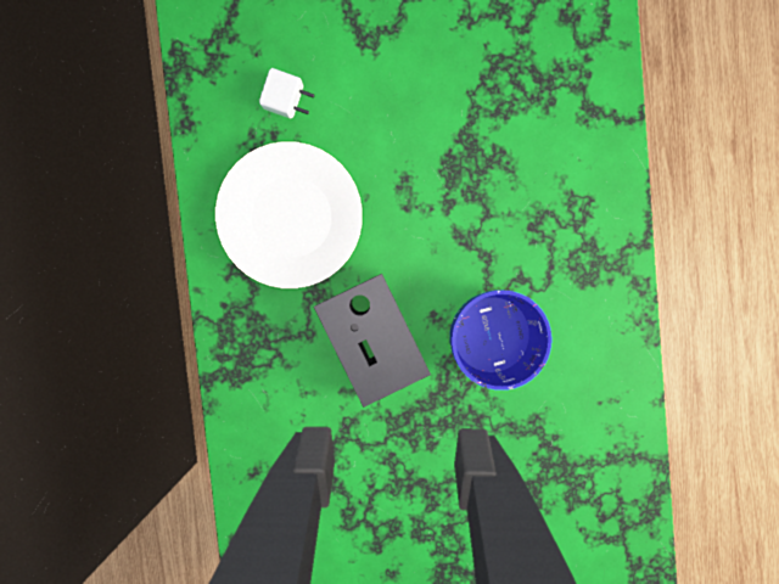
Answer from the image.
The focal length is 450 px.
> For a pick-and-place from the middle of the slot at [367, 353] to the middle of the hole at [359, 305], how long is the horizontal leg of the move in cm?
5
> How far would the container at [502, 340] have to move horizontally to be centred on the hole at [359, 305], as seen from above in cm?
15
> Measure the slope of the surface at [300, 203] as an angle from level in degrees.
0
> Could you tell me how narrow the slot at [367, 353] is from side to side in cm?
1
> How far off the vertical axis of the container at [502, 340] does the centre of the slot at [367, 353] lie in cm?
14
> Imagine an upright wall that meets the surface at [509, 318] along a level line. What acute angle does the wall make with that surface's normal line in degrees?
0
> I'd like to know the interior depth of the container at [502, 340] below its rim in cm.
4
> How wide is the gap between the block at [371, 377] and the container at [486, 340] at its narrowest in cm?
3
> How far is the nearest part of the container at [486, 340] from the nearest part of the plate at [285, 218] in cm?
13
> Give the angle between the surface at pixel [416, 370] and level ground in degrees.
0
